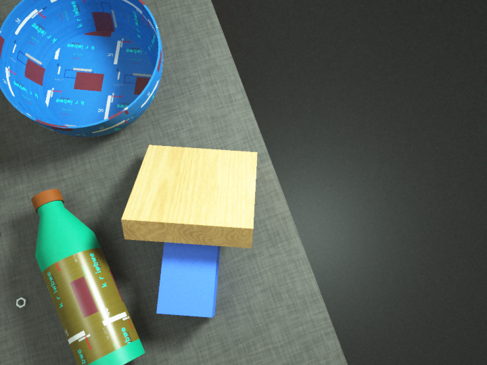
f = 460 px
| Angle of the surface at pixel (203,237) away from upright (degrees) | 37 |
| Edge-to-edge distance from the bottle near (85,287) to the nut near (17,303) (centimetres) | 4.2 |
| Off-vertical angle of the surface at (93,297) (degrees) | 63 |
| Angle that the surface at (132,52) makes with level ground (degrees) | 0 |
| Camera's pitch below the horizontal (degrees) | 77 |
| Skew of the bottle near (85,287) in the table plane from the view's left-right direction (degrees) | 64 |
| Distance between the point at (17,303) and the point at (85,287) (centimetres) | 10.7 |
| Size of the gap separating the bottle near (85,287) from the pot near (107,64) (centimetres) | 6.0 |
